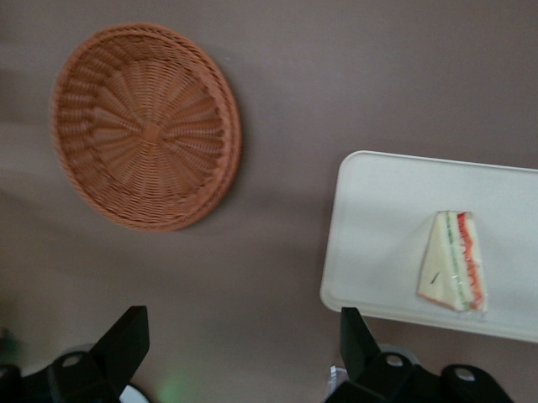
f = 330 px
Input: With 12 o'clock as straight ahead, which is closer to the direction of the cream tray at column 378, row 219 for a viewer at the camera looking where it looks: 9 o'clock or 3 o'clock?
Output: 3 o'clock
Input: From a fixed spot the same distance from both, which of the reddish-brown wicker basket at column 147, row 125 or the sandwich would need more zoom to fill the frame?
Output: the sandwich
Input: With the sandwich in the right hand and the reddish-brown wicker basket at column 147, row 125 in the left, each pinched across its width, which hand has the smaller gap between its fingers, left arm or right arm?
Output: right arm
